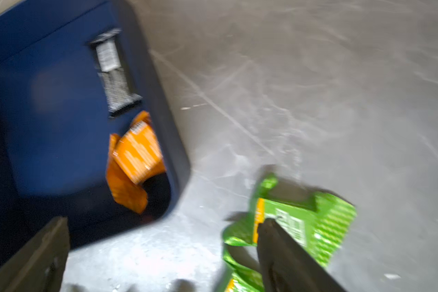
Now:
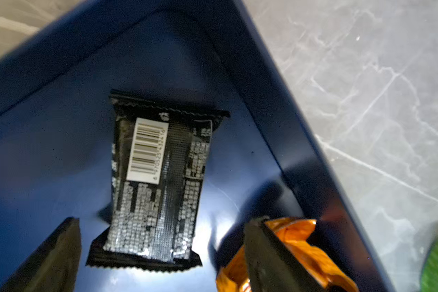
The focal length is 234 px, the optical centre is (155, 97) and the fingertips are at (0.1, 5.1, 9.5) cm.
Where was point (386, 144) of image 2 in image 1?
[238, 103]
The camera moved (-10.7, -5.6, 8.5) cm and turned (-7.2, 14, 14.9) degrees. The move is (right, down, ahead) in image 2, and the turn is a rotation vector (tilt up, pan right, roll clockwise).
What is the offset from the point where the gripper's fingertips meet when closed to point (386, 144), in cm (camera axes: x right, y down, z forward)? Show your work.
In image 1: (238, 103)
Lens distortion: small
With the camera's turn undone = (238, 103) rotated by (7.2, -14, -14.9) degrees = (174, 61)
Disparity in x = 174 - 386 = -212 px
Pixels from centre = 174 - 155 = 19 px
Depth = (focal length · move right - pixels from centre · move ahead) / disparity = (234 · (-10.7) - 19 · 8.5) / (-212) = (-2503.8 - 161.5) / (-212) = -2665.3 / (-212) = 12.6 cm
Right of the camera = (x - centre x) · depth / focal length = (386 - 155) · 12.6 / 234 = 12.4 cm
Down from the camera = (y - centre y) · depth / focal length = (144 - 97) · 12.6 / 234 = 2.5 cm
From the fingertips = (right, down, depth) - fingertips = (12.4, 2.5, 12.6) - (0.1, 5.1, 9.5) = (12.3, -2.6, 3.1) cm
Is that point where the fingertips would close? no
